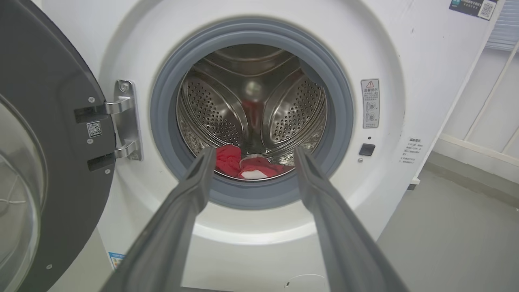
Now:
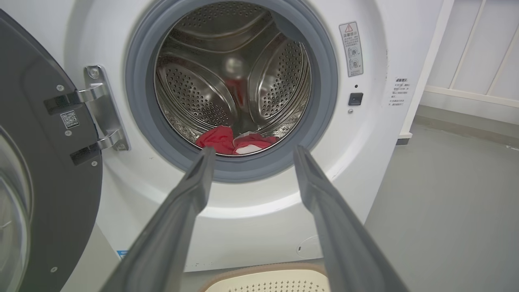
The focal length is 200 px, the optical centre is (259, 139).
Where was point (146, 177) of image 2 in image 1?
[151, 188]
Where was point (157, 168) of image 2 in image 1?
[164, 181]
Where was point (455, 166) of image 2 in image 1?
[461, 222]
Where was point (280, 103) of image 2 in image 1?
[292, 130]
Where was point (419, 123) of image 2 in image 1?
[428, 170]
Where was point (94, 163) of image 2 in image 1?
[107, 171]
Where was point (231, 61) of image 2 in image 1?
[251, 84]
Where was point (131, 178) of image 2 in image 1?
[138, 187]
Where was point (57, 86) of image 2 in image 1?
[89, 98]
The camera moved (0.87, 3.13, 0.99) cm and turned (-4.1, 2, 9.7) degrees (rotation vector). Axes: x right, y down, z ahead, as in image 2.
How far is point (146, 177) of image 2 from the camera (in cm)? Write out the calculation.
Same point in image 1: (151, 188)
Lens distortion: small
Without the rotation = (151, 188) rotated by (4.1, -2, -9.7) degrees = (153, 192)
Shift in y = 192 − 177 = 15 px
Pixels from centre = 192 − 139 = 53 px
Depth = (focal length × move down − pixels from centre × move ahead) / shift = (200 × 3.13 − 53 × 0.99) / 15 = (626 − 52.47) / 15 = 573.53 / 15 = 38.2 cm
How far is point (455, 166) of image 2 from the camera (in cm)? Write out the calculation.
Same point in image 1: (461, 222)
Lens distortion: too large to triangulate
Depth ≈ 95.1 cm
